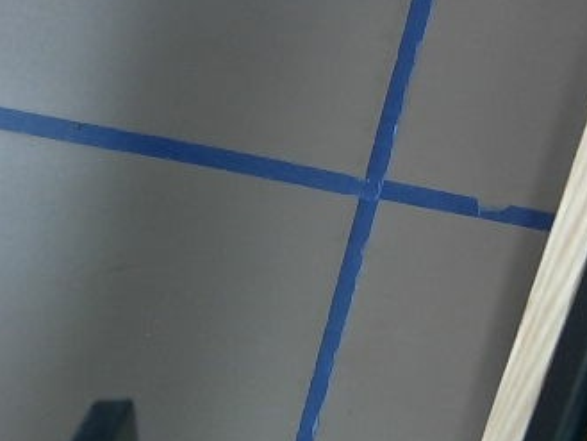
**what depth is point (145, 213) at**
approx. 0.391 meters

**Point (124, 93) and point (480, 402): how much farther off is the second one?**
approx. 0.068 meters

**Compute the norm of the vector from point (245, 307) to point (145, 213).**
approx. 0.067 meters

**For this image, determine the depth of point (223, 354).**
approx. 0.417 meters

